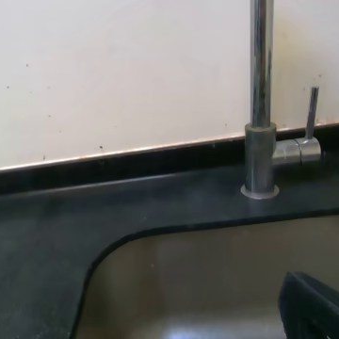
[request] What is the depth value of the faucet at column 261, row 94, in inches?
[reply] Around 14.5in
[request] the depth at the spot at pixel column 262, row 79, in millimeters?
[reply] Around 362mm
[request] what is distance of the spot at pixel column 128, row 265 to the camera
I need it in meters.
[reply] Around 0.364m
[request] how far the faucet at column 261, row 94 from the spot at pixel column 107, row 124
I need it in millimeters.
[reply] Around 225mm
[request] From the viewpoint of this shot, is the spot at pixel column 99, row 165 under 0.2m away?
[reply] No
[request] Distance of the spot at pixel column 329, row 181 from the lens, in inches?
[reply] Around 17.1in
